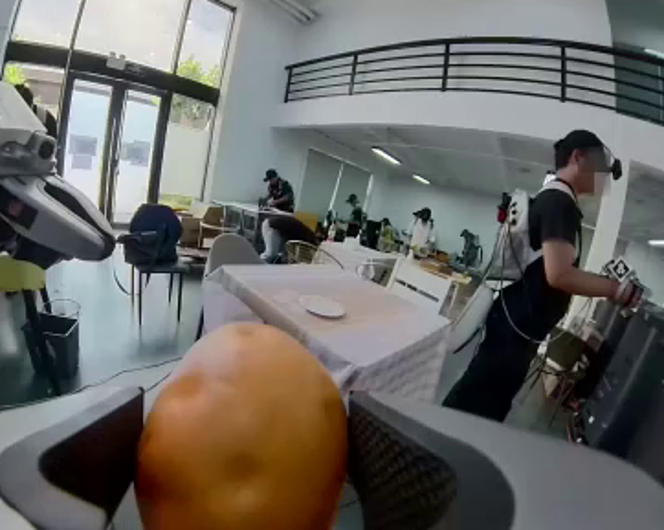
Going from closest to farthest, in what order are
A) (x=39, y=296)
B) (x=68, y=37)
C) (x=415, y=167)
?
(x=39, y=296)
(x=68, y=37)
(x=415, y=167)

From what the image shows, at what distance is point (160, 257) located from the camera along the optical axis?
1.747m

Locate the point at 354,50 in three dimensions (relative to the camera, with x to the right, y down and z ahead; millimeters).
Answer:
(579, -3571, 4101)

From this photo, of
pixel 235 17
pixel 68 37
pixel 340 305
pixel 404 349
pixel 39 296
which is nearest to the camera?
pixel 404 349

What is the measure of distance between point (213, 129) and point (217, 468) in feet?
17.628

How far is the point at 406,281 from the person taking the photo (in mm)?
1656

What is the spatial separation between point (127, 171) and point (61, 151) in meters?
1.076

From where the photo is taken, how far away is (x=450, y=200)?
7.050 metres

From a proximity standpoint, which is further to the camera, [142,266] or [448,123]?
[448,123]

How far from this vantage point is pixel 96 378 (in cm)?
106.3

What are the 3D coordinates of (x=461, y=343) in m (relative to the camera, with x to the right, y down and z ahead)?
(0.544, 0.319, 1.146)

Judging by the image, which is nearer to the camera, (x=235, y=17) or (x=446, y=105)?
(x=446, y=105)

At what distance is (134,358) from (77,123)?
377.4cm

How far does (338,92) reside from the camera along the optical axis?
4.399m

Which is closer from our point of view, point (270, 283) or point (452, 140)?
point (270, 283)

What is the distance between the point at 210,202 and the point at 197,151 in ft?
3.241

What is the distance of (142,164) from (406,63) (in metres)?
4.394

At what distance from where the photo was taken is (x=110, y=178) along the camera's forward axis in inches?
127.55

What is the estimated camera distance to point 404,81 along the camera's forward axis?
12.323 ft

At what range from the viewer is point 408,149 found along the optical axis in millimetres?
5606

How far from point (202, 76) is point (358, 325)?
5.127 m

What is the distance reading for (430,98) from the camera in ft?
11.406

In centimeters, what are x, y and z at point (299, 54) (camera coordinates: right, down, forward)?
(-41.2, -423.2, 480.2)
